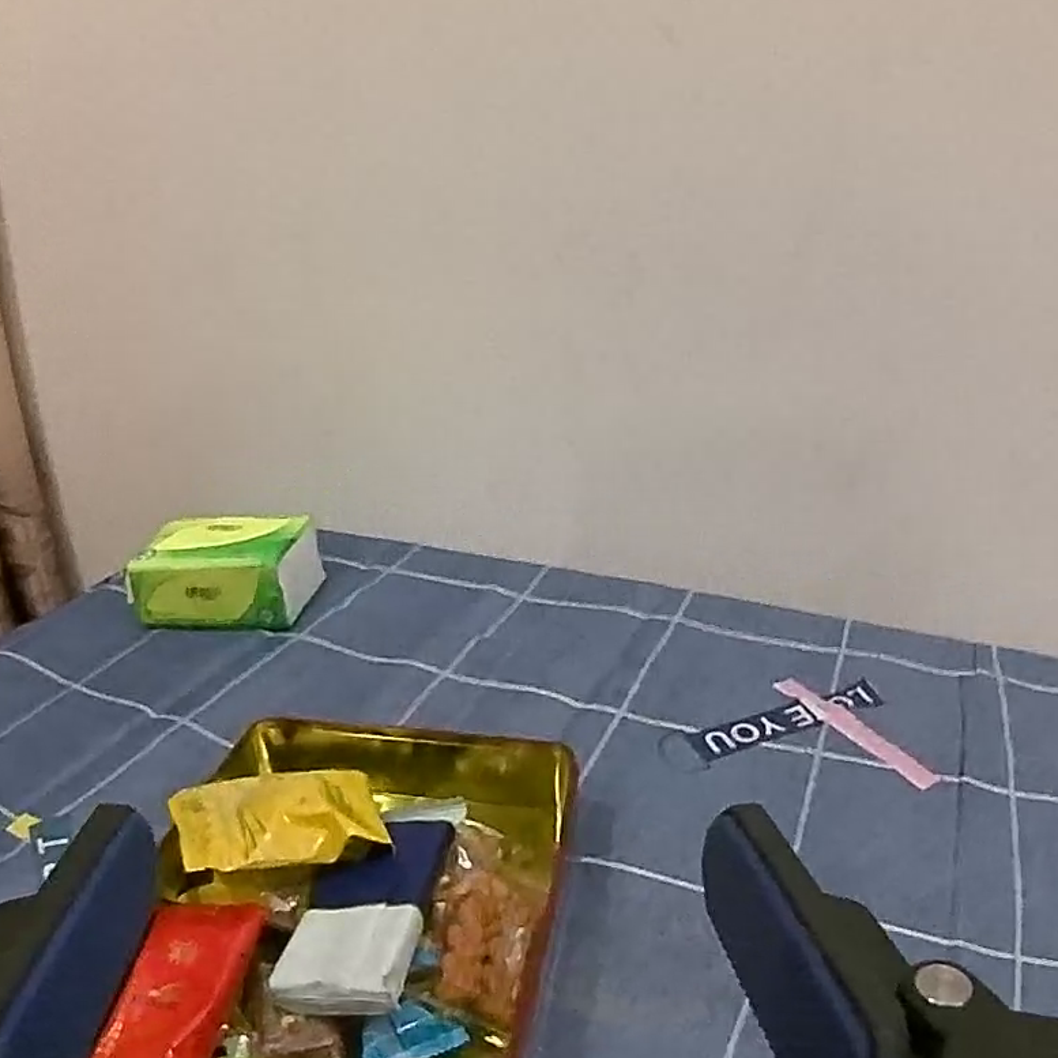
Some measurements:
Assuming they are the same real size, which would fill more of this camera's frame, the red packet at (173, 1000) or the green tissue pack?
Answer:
the red packet
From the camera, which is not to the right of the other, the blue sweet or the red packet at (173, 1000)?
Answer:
the red packet
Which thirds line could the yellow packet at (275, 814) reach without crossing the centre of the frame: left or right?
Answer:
left
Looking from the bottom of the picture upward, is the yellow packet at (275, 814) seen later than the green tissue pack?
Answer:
no
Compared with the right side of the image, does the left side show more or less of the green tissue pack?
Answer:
more
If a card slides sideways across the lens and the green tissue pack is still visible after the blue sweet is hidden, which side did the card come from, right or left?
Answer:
right
